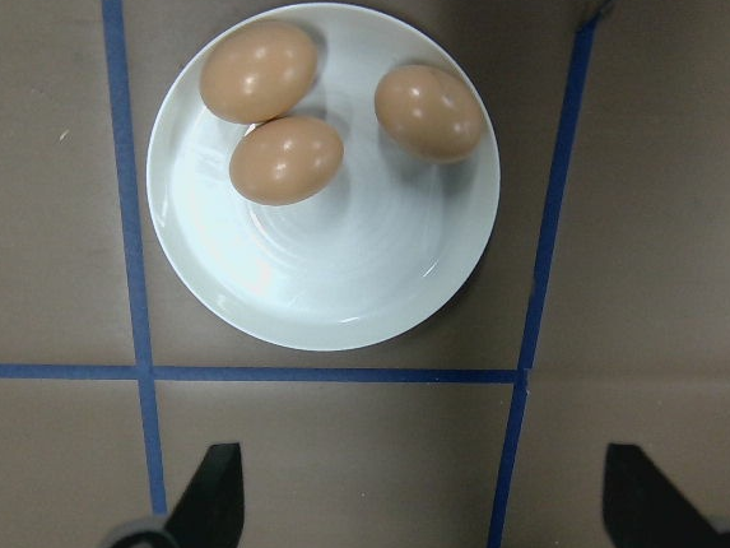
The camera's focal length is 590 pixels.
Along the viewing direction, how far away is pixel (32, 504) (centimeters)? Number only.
39.4

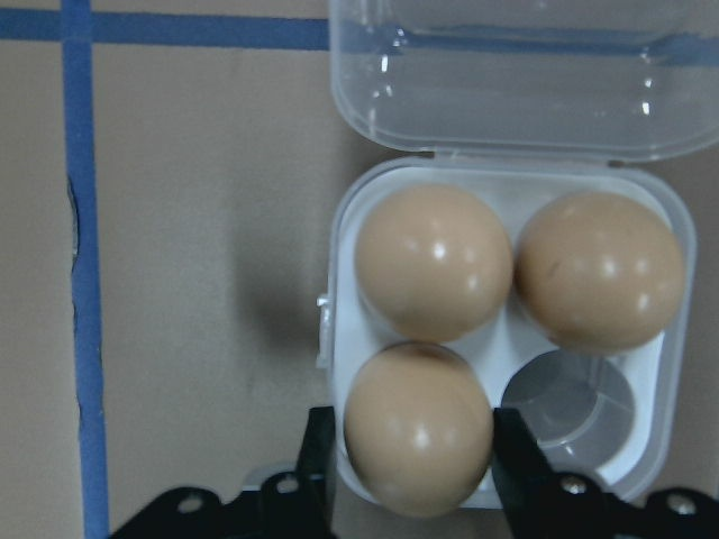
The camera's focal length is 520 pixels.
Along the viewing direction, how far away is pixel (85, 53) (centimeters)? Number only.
17.2

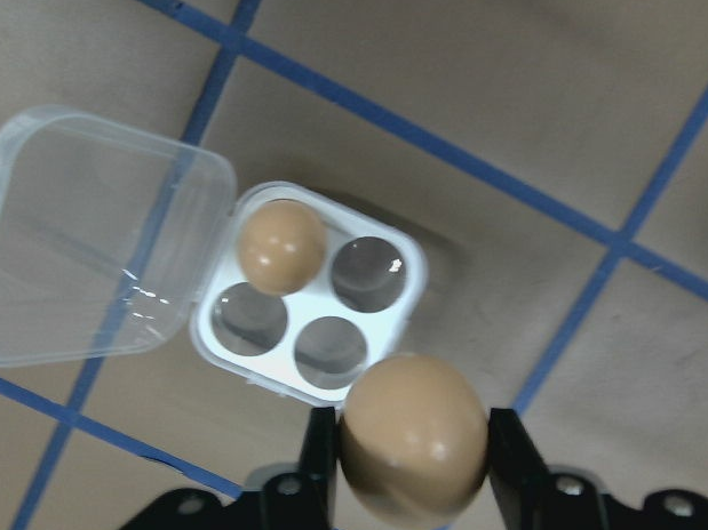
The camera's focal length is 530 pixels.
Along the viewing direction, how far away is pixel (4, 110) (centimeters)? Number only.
28.6

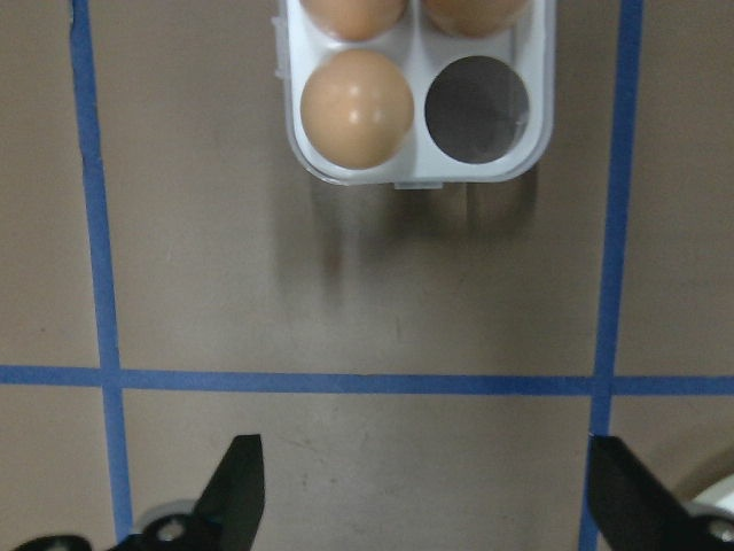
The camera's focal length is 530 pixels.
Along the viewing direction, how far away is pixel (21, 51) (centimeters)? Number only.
23.0

